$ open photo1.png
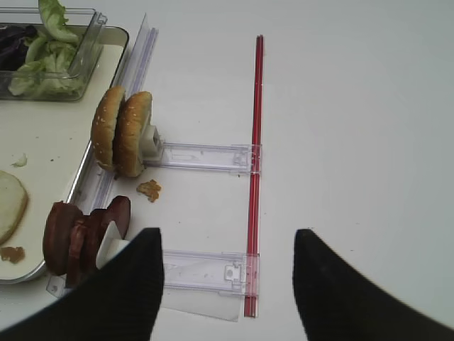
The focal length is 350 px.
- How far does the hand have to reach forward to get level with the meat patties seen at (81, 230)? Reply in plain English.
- Around 150 mm to go.
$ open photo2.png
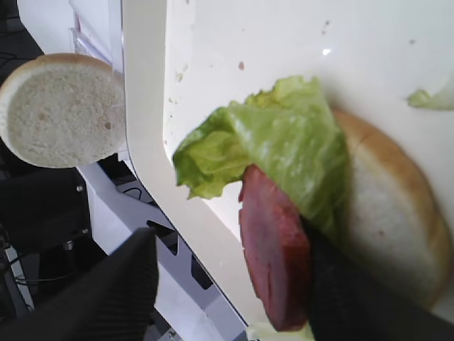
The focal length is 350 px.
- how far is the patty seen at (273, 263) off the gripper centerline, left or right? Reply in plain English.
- Maybe 15 mm right.
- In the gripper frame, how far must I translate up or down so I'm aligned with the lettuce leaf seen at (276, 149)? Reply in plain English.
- 39 mm up in the wrist view.
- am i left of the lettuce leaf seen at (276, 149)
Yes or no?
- yes
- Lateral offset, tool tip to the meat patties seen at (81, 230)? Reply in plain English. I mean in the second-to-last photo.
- Should be 121 mm left.
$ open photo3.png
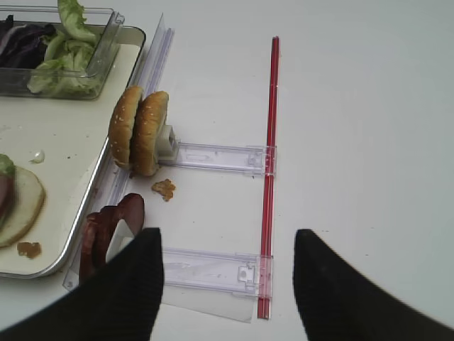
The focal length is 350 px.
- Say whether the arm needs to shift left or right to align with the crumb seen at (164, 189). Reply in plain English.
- I'm going with left.
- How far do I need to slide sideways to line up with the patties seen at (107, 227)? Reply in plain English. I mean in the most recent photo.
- For the patties seen at (107, 227): 102 mm left.
